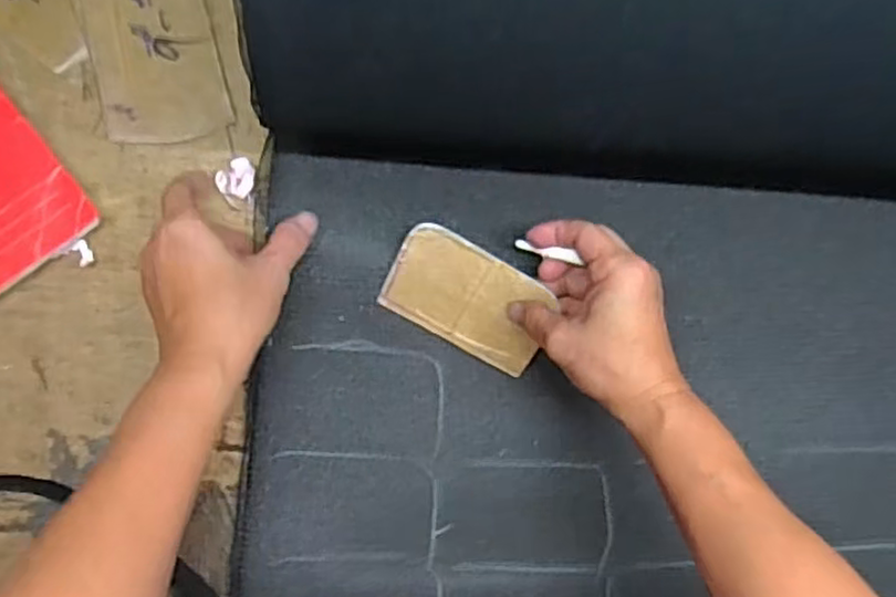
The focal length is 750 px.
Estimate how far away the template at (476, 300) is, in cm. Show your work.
Opposite edges: (390, 267), (538, 348)
True span ≈ 10.2 cm
Span in pixels = √((538 − 390)² + (348 − 267)²) = 169 px
Distance from the camera = focal length × true span / span in pixels = 750 × 10.2 / 169 = 45.3 cm
